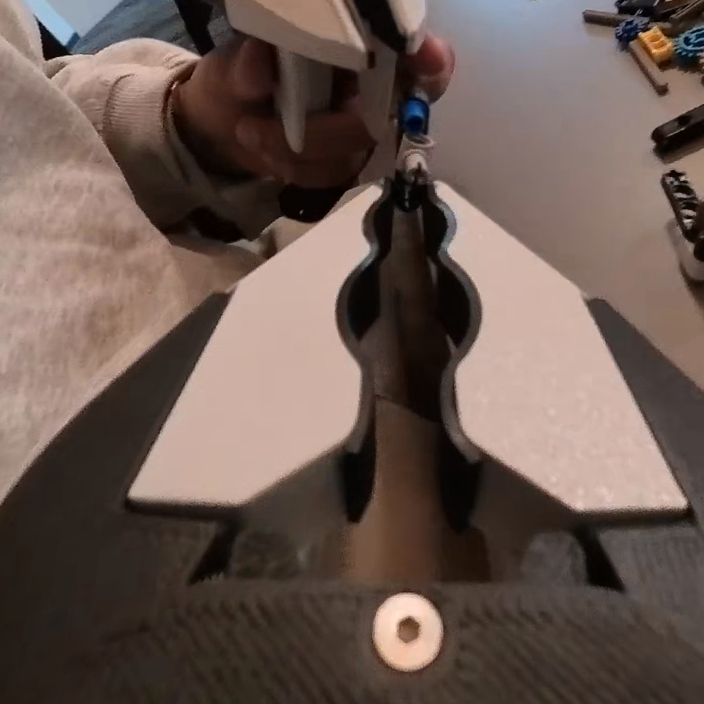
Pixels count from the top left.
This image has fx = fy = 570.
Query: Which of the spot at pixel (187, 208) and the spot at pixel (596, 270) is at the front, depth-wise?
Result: spot at pixel (596, 270)
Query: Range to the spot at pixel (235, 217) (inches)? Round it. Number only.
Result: 12
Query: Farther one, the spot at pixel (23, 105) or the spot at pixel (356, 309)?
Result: spot at pixel (23, 105)
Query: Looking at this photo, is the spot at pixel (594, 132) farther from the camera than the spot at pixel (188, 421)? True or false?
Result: true
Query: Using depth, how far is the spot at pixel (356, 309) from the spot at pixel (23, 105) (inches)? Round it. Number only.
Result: 8
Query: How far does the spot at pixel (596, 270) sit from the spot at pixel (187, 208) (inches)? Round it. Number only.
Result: 8
